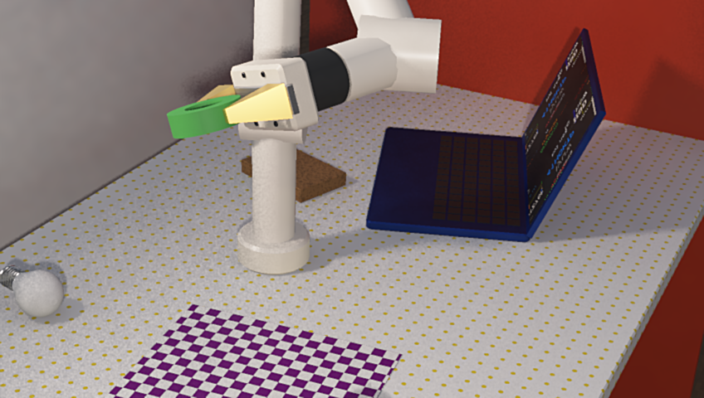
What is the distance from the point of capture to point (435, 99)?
6.145 feet

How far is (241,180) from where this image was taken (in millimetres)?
1589

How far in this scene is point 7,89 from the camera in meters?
1.465

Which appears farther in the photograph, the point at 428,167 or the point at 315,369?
the point at 428,167

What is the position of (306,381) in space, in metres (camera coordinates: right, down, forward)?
(-0.046, 0.185, 1.184)

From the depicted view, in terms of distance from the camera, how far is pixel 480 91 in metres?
1.905

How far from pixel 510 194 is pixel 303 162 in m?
0.287

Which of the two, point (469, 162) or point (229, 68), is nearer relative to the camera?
point (469, 162)

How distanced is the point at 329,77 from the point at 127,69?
780mm

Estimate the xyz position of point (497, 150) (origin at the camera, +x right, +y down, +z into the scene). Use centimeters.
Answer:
(21.0, -7.0, 167.8)

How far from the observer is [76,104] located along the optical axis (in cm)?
159.9

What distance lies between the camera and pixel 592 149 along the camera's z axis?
1721 mm

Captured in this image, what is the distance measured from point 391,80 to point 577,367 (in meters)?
0.404

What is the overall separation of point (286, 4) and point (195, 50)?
0.605 meters

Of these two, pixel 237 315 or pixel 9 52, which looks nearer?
pixel 237 315

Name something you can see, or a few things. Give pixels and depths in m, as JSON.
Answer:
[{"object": "laptop", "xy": [489, 166], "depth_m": 1.628}]

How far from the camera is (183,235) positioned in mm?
1445

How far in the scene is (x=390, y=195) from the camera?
5.047ft
